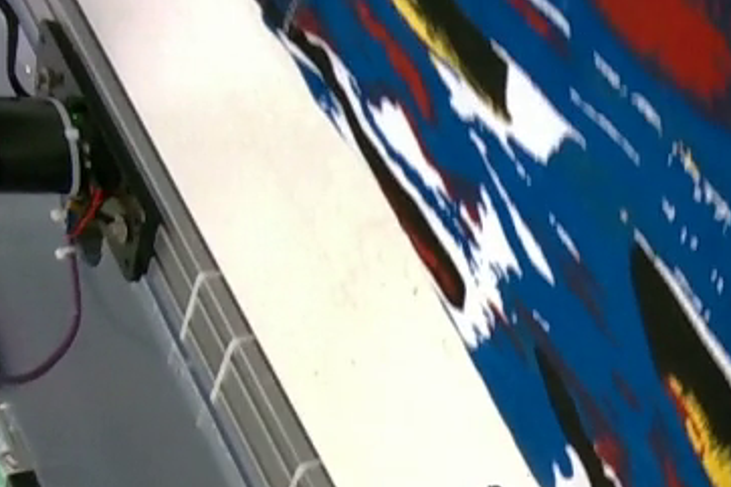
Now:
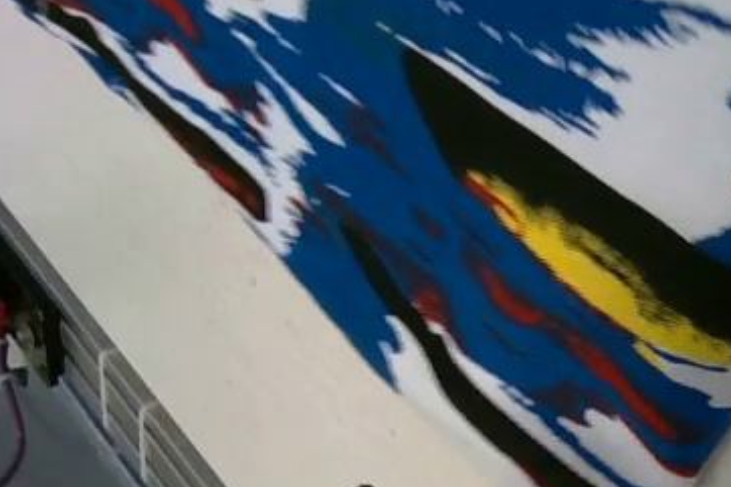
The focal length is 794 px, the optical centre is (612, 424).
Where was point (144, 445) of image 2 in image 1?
[224, 372]
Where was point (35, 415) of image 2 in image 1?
[97, 298]
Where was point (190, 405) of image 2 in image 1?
[299, 363]
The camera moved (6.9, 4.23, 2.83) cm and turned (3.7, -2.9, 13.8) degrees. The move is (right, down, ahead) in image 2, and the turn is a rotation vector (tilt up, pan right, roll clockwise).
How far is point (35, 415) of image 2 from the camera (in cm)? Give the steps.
Match in image 1: (97, 298)
Lens distortion: too large to triangulate
Depth: about 61.6 cm
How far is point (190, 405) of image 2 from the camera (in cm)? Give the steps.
Match in image 1: (299, 363)
Lens distortion: small
With the camera's turn undone = (299, 363) rotated by (-3.7, 2.9, -13.8) degrees = (345, 485)
Disparity in x = 345 - 190 = 155 px
Pixels from centre = 345 - 612 = -267 px
Depth = (focal length * move right - pixels from centre * move ahead) / disparity = (794 * 6.9 - (-267) * 2.83) / 155 = (5478.6 - (-755.61)) / 155 = 6234.21 / 155 = 40.2 cm
